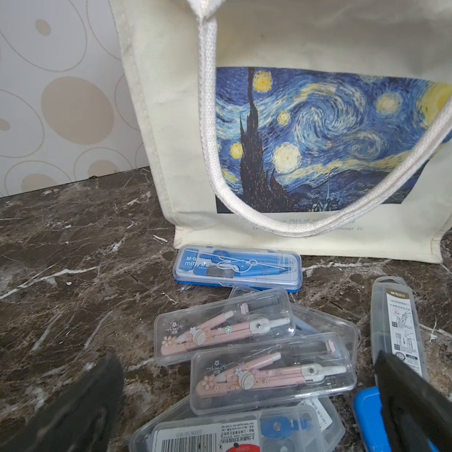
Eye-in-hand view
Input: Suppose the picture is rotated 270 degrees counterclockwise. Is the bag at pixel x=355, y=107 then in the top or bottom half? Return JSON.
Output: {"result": "bottom"}
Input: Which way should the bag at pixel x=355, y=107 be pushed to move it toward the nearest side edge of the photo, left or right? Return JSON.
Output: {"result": "right"}
